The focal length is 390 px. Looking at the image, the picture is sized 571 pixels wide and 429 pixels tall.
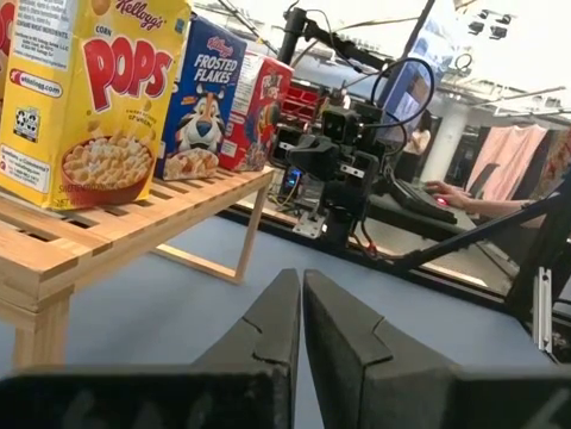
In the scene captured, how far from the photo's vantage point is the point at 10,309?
13.8cm

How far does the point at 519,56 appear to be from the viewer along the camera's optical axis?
4563mm

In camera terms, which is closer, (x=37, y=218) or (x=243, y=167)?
(x=37, y=218)

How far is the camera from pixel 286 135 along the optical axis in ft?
2.066

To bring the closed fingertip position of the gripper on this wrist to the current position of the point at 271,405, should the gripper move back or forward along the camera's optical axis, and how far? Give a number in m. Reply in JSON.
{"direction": "back", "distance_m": 0.074}

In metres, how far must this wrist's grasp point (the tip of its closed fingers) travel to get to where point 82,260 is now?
0.101

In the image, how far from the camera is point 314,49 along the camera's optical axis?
1.398m

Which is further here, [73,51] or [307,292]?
[73,51]

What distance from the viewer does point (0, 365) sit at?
0.944ft

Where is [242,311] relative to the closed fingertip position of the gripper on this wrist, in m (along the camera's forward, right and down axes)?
(0.362, -0.058, 0.099)

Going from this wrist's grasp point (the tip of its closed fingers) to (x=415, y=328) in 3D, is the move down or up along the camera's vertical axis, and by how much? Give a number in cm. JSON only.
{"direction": "down", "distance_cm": 14.6}

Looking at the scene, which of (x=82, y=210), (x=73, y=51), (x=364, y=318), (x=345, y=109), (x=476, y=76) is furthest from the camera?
(x=476, y=76)

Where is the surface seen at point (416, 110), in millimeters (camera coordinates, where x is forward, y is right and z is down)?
(1407, 470, -373)

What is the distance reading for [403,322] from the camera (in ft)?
1.886

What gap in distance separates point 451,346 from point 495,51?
517.0cm

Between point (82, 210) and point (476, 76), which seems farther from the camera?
point (476, 76)

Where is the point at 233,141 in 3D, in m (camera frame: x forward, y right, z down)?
(0.398, -0.054, -0.076)

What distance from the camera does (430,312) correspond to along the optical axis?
2.087 ft

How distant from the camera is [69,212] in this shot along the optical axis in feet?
0.614

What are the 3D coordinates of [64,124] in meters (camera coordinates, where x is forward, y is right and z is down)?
(0.166, -0.098, -0.040)

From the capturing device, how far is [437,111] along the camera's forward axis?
5.053m

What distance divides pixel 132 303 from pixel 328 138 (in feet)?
1.227

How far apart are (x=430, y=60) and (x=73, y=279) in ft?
4.090

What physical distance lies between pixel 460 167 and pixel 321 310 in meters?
5.707

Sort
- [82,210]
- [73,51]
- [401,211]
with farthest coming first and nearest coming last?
[401,211]
[82,210]
[73,51]

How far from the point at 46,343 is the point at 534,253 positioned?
0.777m

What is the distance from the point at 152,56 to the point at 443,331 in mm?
553
